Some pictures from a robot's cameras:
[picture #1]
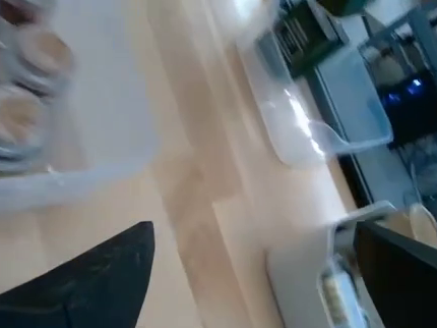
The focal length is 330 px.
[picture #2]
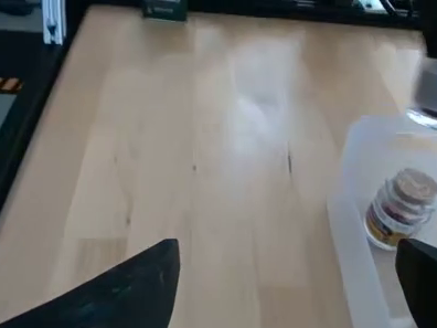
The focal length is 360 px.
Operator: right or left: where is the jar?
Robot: Right
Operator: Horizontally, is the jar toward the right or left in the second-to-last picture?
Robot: Left
